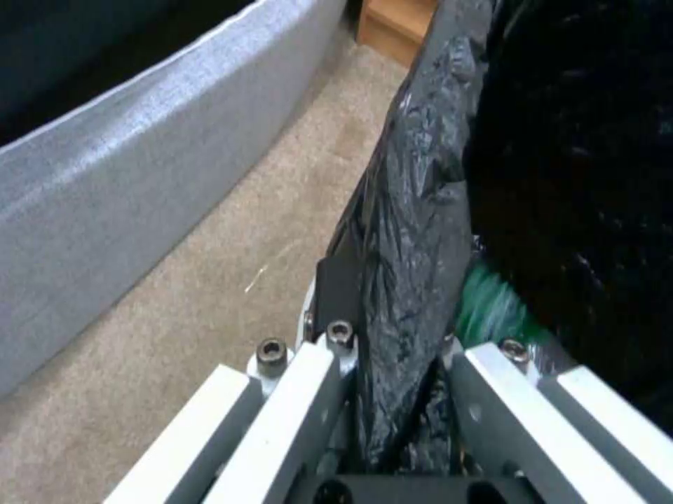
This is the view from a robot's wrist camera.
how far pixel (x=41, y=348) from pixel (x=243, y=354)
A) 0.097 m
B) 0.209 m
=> B
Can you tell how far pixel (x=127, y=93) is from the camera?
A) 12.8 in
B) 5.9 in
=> A
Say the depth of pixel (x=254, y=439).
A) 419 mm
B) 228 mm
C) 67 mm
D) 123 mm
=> C
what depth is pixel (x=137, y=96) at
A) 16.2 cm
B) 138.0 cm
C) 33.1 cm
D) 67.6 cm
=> C
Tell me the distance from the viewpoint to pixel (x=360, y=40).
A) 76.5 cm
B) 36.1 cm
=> A
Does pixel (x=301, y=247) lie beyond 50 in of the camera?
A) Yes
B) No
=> B
